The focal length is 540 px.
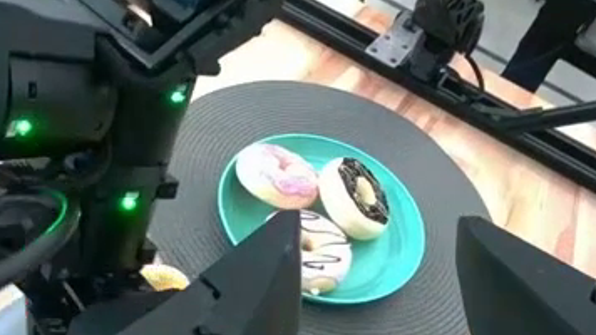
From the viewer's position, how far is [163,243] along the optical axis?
0.465 metres

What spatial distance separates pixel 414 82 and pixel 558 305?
0.690 meters

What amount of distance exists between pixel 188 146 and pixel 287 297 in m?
0.483

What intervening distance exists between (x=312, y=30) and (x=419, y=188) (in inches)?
11.61

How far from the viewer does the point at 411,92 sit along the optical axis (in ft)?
2.419

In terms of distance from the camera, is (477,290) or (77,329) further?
(77,329)

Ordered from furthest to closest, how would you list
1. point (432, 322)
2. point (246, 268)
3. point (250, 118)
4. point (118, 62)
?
point (250, 118) > point (432, 322) > point (118, 62) > point (246, 268)

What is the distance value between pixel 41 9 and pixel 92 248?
121 millimetres

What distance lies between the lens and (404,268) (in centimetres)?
48.8

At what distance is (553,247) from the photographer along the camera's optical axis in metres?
0.594

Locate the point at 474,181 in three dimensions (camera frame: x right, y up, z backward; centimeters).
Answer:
(21.2, -1.7, -63.7)

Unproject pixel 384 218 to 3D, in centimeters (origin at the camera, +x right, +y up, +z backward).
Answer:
(8.1, -4.7, -50.6)

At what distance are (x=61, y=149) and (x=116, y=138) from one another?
2.8 cm

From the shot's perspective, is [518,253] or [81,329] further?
[81,329]

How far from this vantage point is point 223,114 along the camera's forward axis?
0.599 m

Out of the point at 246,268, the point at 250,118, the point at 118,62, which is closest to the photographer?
the point at 246,268

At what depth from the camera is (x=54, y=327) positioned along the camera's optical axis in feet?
0.914

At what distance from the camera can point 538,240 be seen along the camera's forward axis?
59.4 cm

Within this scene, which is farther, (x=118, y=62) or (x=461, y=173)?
(x=461, y=173)

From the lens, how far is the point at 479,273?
93mm

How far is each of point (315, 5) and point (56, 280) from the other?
24.16 inches

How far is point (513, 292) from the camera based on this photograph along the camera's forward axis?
7.9 cm

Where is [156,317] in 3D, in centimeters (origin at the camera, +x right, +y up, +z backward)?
(-1.6, -1.8, -6.6)
